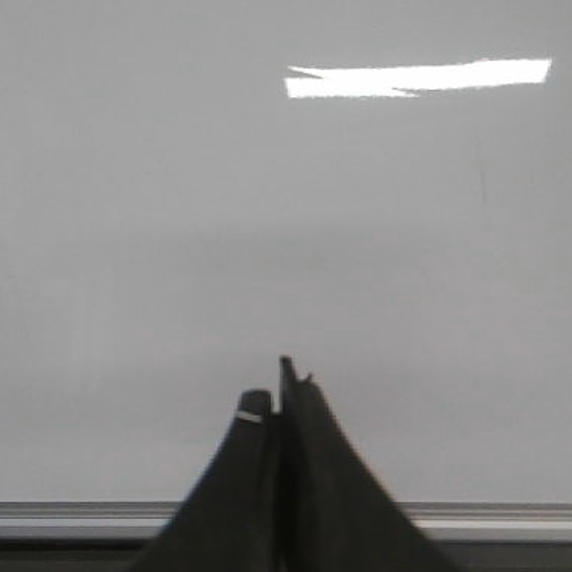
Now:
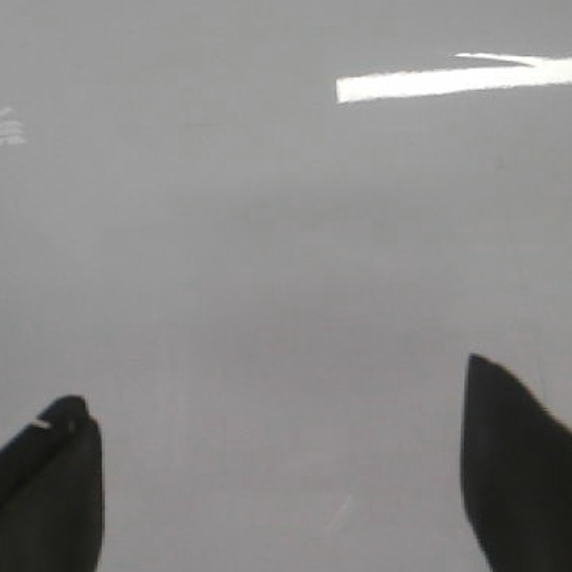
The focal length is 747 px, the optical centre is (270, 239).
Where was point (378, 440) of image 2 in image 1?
[294, 245]
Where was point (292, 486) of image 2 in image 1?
[196, 303]
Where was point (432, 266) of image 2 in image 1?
[362, 38]
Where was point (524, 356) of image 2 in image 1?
[461, 141]
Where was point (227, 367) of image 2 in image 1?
[122, 161]
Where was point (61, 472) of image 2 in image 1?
on the gripper
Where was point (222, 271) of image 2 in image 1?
[120, 46]
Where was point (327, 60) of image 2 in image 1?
out of view
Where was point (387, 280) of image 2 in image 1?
[309, 55]
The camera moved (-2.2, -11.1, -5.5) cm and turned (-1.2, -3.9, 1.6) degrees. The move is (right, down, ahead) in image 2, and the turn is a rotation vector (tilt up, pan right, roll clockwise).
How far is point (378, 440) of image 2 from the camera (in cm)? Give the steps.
In image 1: (294, 245)
Lens distortion: small
With the camera's turn undone = (294, 245) rotated by (1.2, 3.9, -1.6) degrees = (345, 228)
Parallax in y = 228 - 440 = -212 px
Pixels from centre = 228 - 239 = -11 px
Depth = (focal length * move down - pixels from centre * move ahead) / parallax = (747 * (-11.1) - (-11) * (-5.5)) / (-212) = (-8291.7 - 60.5) / (-212) = -8352.2 / (-212) = 39.4 cm
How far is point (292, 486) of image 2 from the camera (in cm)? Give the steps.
In image 1: (196, 303)
Lens distortion: small
With the camera's turn undone = (196, 303) rotated by (1.2, 3.9, -1.6) degrees = (249, 288)
Parallax in y = 288 - 486 = -198 px
Pixels from centre = 288 - 239 = 49 px
Depth = (focal length * move down - pixels from centre * move ahead) / parallax = (747 * (-11.1) - 49 * (-5.5)) / (-198) = (-8291.7 - (-269.5)) / (-198) = -8022.2 / (-198) = 40.5 cm
